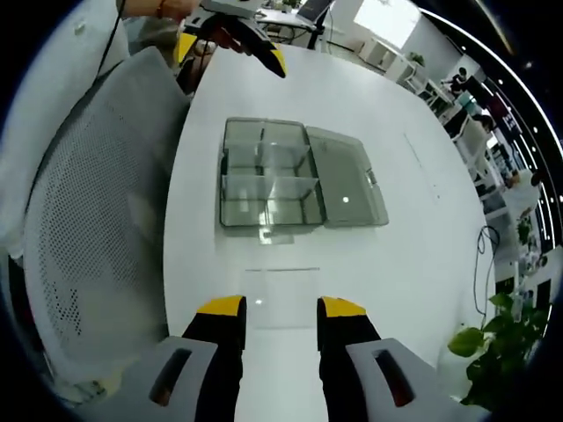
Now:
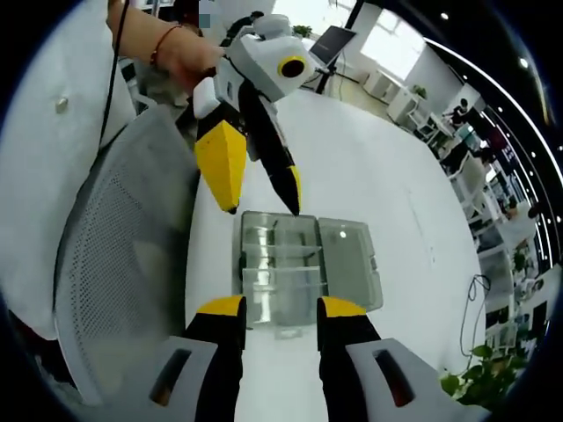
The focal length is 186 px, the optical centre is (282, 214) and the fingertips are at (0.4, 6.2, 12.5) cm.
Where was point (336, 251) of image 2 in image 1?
[328, 159]
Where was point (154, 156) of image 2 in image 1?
[147, 90]
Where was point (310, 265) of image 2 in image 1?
[300, 175]
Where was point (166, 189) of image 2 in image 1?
[156, 125]
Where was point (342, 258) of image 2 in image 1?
[336, 167]
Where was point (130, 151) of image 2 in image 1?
[126, 82]
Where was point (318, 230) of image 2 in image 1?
[306, 138]
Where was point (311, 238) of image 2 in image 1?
[300, 145]
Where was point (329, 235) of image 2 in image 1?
[319, 144]
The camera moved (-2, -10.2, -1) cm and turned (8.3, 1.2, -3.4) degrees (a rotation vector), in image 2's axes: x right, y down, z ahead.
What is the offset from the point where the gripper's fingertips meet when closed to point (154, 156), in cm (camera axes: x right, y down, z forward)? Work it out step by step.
Same point in image 1: (147, 90)
Lens distortion: too large to triangulate
Depth ≈ 21.6 cm
Right of the camera ≈ -18.7 cm
Down from the camera ≈ -8.6 cm
From the fingertips = (right, down, depth) - fingertips = (-18.7, -8.6, 21.6) - (0.4, 6.2, 12.5) = (-19.1, -14.8, 9.1) cm
Would the fingertips close on that exact spot? no
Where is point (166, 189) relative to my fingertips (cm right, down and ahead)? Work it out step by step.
Same point in image 1: (156, 125)
Lens distortion: too large to triangulate
Depth ≈ 25.1 cm
Right of the camera ≈ -18.2 cm
Down from the camera ≈ -4.0 cm
From the fingertips = (right, down, depth) - fingertips = (-18.2, -4.0, 25.1) - (0.4, 6.2, 12.5) = (-18.6, -10.2, 12.6) cm
Would the fingertips close on that exact spot? no
